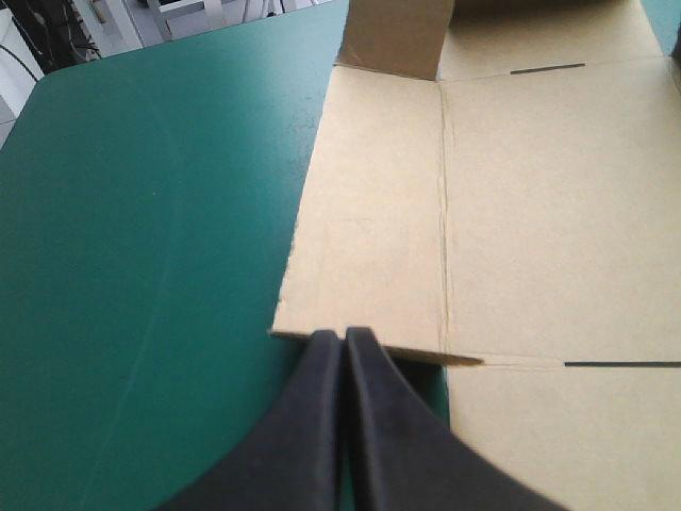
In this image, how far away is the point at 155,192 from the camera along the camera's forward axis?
1.501ft

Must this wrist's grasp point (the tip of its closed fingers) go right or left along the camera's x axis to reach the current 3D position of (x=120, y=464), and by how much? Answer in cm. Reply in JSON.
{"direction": "left", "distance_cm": 11.7}

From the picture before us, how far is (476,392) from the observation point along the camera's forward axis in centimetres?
24.3

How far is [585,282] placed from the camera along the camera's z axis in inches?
10.54

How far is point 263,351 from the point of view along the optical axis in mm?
318

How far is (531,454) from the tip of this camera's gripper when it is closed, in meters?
0.144

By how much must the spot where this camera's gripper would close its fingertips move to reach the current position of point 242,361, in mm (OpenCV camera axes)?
(-58, 48, 196)

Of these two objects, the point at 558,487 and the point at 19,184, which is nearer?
the point at 558,487

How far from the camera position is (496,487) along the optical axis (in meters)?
0.061

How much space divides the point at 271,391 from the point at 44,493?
0.128 meters

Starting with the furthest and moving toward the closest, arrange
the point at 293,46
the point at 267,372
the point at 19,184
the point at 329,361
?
1. the point at 293,46
2. the point at 19,184
3. the point at 267,372
4. the point at 329,361

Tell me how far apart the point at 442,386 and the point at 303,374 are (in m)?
0.189

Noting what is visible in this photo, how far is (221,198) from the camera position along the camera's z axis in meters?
0.435

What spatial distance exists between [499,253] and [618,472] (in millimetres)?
111

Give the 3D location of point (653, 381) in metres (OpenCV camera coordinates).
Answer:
(0.140, 0.067, 0.235)

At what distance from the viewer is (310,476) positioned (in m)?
0.065

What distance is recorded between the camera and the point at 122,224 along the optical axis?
1.423 feet

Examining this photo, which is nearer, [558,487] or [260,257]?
[558,487]

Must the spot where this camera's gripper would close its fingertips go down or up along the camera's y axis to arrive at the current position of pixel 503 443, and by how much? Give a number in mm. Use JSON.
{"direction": "down", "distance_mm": 60}

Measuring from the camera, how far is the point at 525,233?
0.287 meters

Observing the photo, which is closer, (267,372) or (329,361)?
(329,361)

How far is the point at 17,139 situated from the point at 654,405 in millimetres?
614

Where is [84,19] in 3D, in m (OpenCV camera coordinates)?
(-1.042, -0.869, 2.202)

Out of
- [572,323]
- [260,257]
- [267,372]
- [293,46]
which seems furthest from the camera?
[293,46]

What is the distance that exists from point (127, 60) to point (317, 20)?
248 millimetres

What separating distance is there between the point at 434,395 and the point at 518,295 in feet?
0.216

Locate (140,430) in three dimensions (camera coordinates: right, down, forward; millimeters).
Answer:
(-109, 112, 296)
